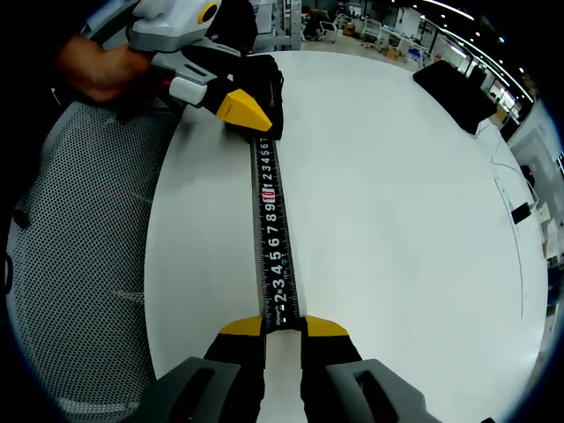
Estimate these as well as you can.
**How wide do my fingers need to spread to hold the black tape measure? Roughly is fine.**
2 cm

**Work out how far the black tape measure is from the camera's viewpoint. Roughly is fine.**
11 cm

